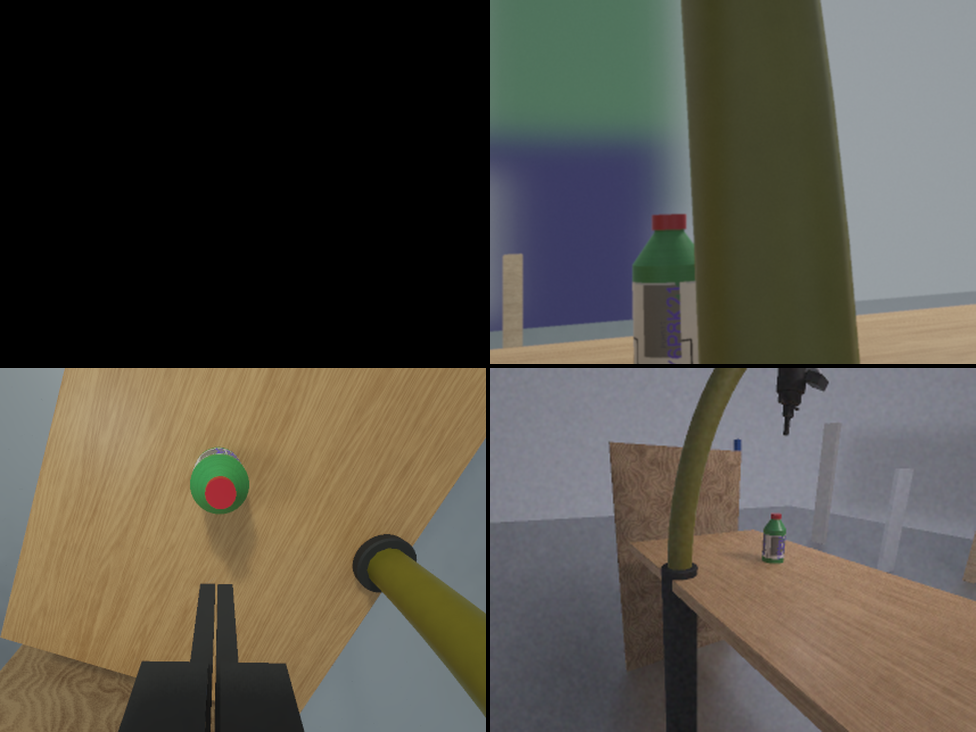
| estimated depth of the bottle at (219, 485) | 0.31 meters |
| point-to-point distance the bottle at (219, 485)–point (359, 465) | 0.24 meters |
| point (55, 561) camera range | 0.47 meters |
| point (55, 561) / point (0, 658) distance | 1.07 meters |
| measured distance point (315, 612) to point (52, 560) | 0.41 meters |
| larger camera distance point (0, 658) or point (466, 432) | point (0, 658) |
